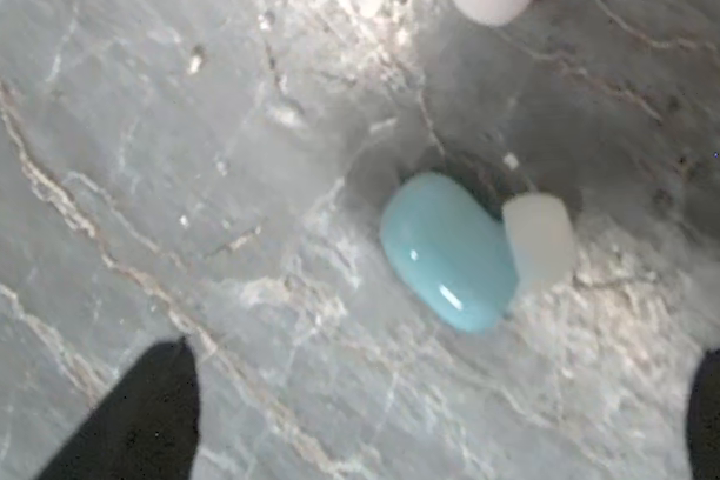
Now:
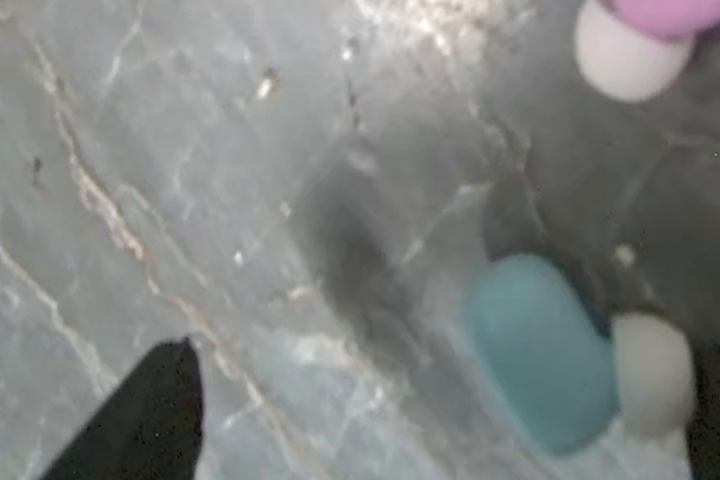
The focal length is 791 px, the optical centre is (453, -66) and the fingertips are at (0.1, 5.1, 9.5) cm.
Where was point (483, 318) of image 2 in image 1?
[400, 234]
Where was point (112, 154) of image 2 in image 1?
[59, 146]
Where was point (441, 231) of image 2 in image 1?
[359, 165]
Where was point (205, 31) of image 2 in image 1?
[137, 21]
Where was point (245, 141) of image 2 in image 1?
[181, 114]
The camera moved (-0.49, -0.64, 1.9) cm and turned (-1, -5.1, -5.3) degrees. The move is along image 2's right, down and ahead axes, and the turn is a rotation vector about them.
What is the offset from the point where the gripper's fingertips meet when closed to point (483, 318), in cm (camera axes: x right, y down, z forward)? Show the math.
Match in image 1: (400, 234)
Lens distortion: small
Corrected for the turn = (400, 234) rotated by (1, 5.1, 5.3) degrees = (444, 214)
Disparity in y = 214 - 318 = -104 px
Pixels from centre = 214 - (-66) = 280 px
Depth = (focal length * move down - pixels from centre * move ahead) / disparity = (791 * (-0.64) - 280 * 1.9) / (-104) = (-506.24 - 532) / (-104) = -1038.24 / (-104) = 10.0 cm
Right of the camera ~ 0.4 cm
Down from the camera ~ 4.5 cm
Offset = (right, down, depth) - fingertips = (0.4, 4.5, 10.0) - (0.1, 5.1, 9.5) = (0.3, -0.6, 0.5) cm
Would closing now pinch that exact spot? maybe
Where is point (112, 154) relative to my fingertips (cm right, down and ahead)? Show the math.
Match in image 1: (59, 146)
Lens distortion: small
Corrected for the turn = (59, 146) rotated by (1, 5.1, 5.3) degrees = (128, 91)
Disparity in y = 91 - 154 = -63 px
Pixels from centre = 91 - (-66) = 157 px
Depth = (focal length * move down - pixels from centre * move ahead) / disparity = (791 * (-0.64) - 157 * 1.9) / (-63) = (-506.24 - 298.3) / (-63) = -804.54 / (-63) = 12.8 cm
Right of the camera ~ -5.5 cm
Down from the camera ~ 3.3 cm
Offset = (right, down, depth) - fingertips = (-5.5, 3.3, 12.8) - (0.1, 5.1, 9.5) = (-5.6, -1.8, 3.3) cm
Would closing now pinch that exact spot? no
